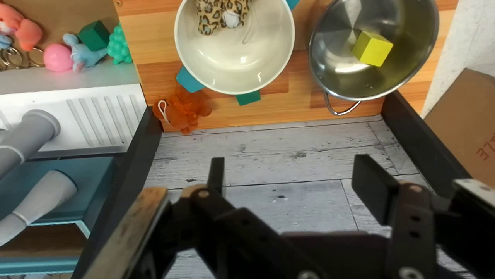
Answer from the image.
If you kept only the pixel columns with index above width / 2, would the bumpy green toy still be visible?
No
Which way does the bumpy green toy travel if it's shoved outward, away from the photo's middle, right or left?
Left
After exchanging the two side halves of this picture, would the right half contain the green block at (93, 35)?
Yes
